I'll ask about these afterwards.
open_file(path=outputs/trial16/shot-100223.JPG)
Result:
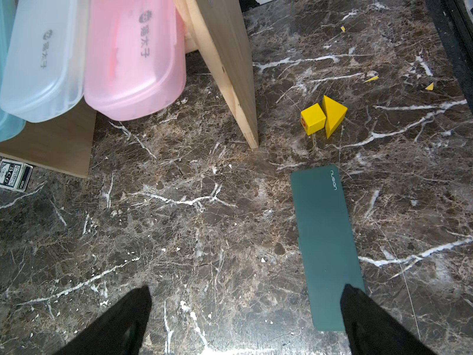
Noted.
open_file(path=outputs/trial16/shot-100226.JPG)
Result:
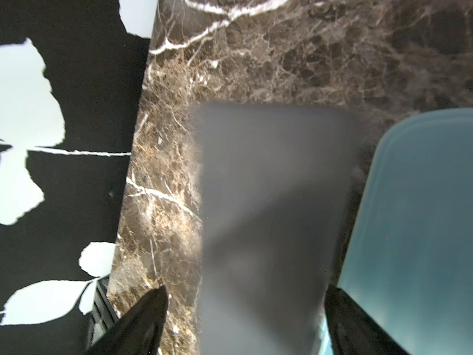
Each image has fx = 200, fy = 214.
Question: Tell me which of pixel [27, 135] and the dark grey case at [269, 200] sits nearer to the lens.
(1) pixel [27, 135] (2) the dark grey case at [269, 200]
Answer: (2)

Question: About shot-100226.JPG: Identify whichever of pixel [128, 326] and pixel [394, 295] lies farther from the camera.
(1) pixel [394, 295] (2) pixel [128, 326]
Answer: (1)

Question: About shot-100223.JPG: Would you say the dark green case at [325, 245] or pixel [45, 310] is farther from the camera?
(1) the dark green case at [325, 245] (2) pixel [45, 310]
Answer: (2)

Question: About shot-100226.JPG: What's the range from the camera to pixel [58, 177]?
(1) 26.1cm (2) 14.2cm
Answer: (1)

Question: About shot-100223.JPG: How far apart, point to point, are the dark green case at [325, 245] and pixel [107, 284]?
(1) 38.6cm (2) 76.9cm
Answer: (1)

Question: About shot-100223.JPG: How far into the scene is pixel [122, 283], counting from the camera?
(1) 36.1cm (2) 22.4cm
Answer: (1)

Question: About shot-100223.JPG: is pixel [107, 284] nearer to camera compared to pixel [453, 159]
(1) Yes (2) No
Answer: (2)

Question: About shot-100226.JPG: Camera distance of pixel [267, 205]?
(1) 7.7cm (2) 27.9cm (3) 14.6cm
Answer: (3)

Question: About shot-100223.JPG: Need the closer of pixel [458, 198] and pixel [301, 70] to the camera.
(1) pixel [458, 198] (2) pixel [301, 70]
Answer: (1)

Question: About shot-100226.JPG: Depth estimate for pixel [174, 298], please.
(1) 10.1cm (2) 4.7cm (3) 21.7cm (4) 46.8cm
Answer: (3)

